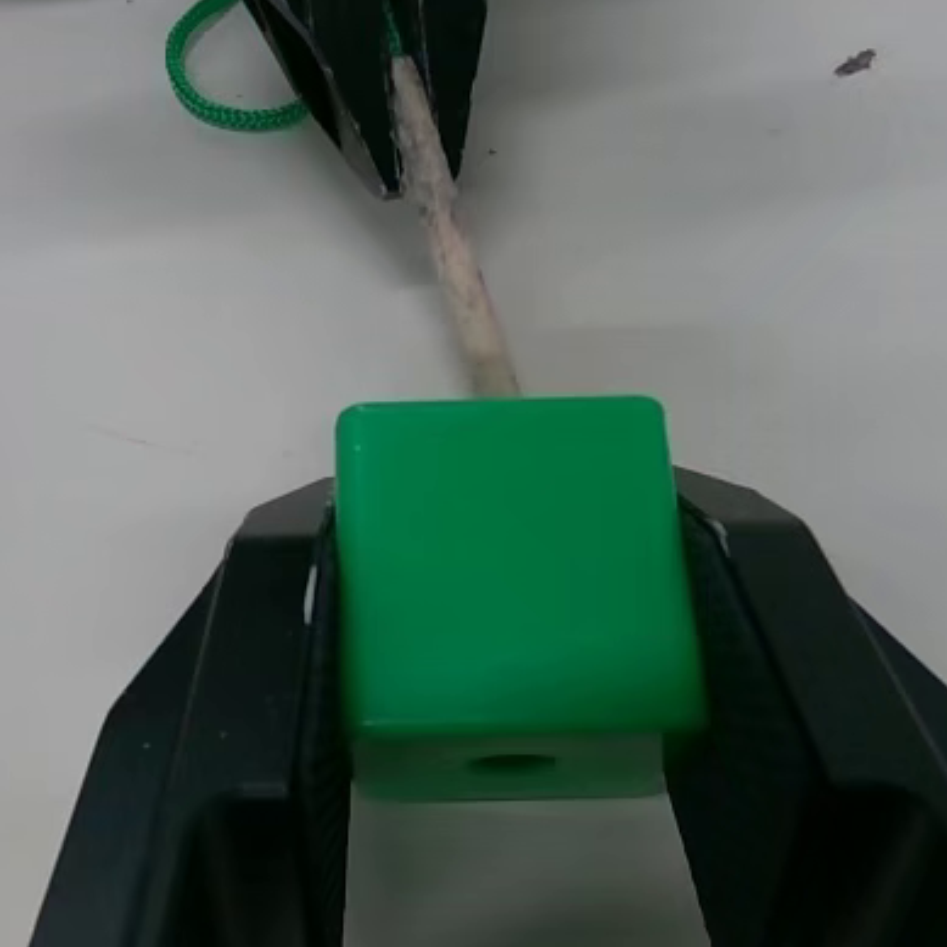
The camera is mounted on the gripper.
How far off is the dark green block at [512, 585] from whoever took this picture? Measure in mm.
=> 73 mm.
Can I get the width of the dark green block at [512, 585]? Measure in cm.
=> 2.7 cm wide.
